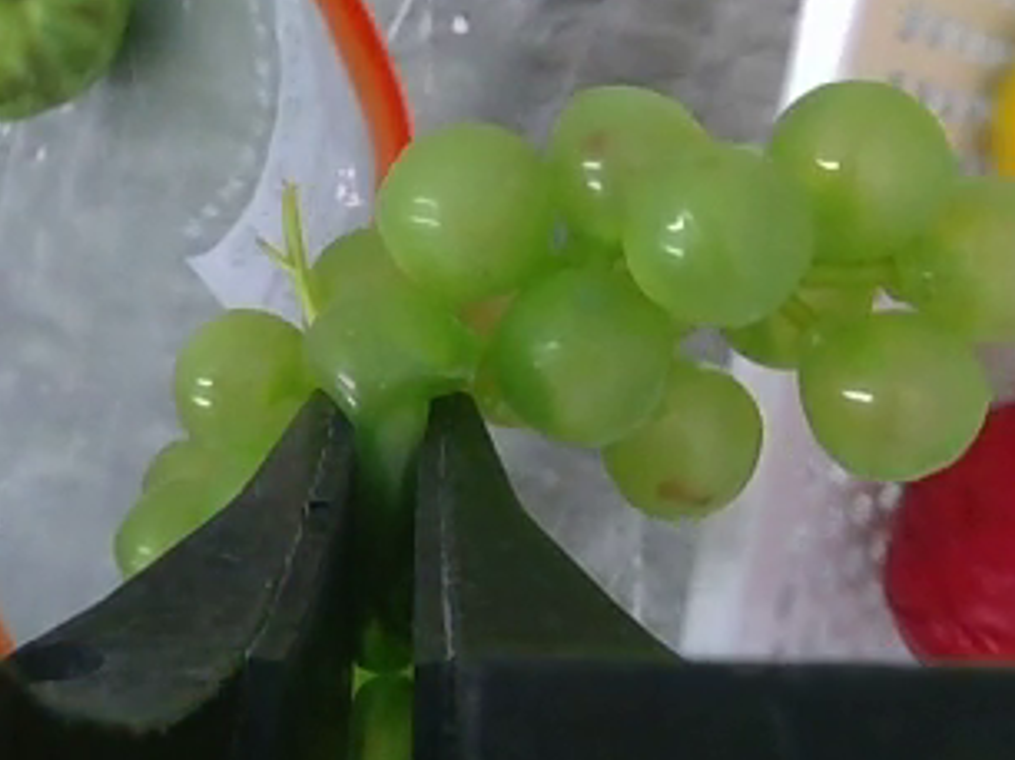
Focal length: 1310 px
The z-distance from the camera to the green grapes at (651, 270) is 128 mm.
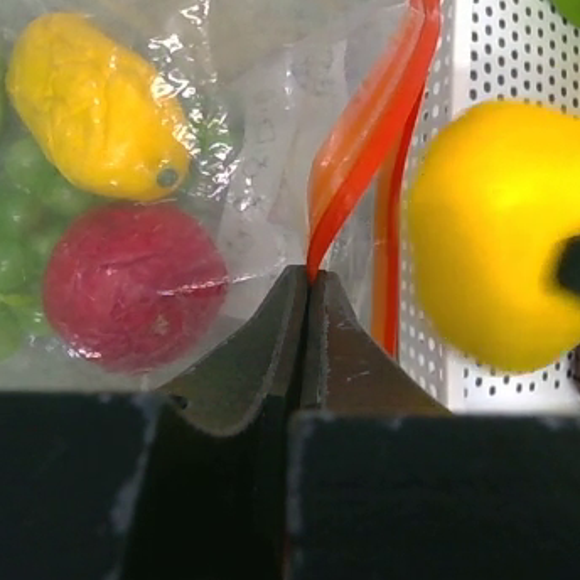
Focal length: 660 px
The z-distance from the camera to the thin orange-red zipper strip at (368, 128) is 141 mm.
